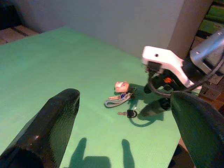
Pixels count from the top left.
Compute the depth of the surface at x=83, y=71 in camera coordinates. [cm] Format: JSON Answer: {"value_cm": 41.3}
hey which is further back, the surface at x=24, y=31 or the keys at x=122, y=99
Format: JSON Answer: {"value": "surface at x=24, y=31"}
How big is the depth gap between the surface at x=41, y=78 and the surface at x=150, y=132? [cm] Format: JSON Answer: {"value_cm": 9.0}
